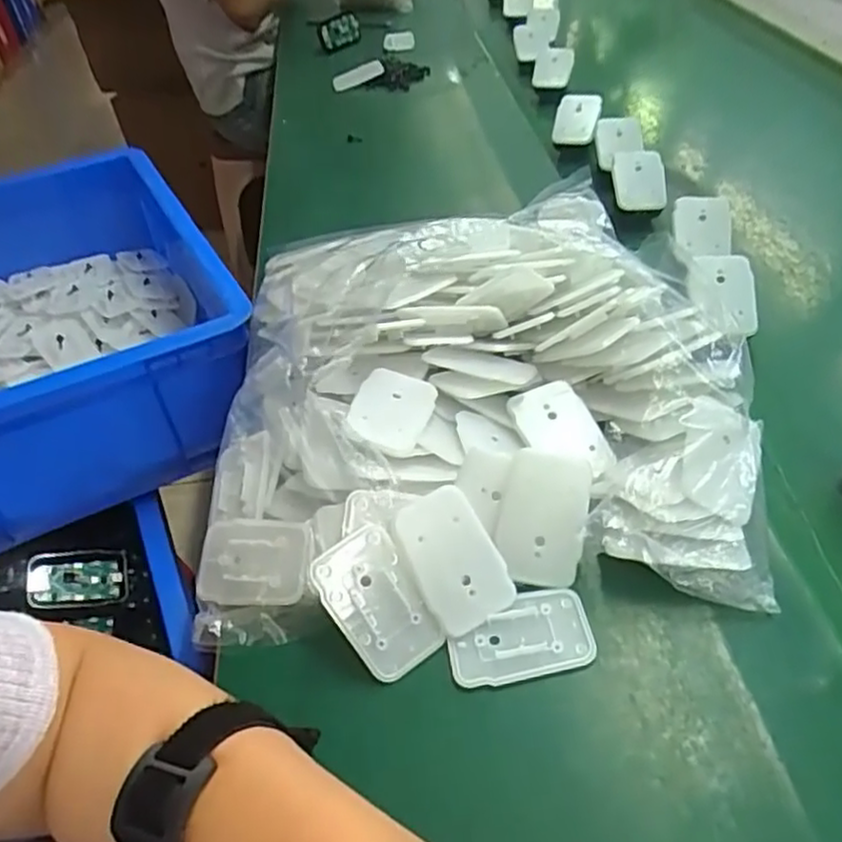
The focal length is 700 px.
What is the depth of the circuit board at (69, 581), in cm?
55.9
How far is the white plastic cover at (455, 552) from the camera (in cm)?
35.0
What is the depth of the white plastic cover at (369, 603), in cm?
34.1
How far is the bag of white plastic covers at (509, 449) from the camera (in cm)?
44.5
